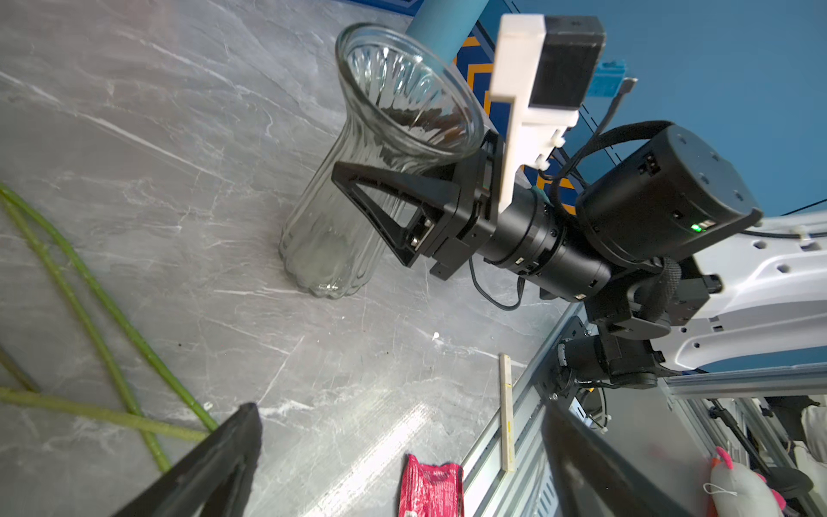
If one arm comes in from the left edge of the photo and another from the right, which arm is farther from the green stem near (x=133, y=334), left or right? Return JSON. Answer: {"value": "right"}
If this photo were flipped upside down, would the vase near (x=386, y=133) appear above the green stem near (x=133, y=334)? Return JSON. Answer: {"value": "no"}
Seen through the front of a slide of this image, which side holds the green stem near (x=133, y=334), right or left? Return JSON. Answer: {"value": "left"}
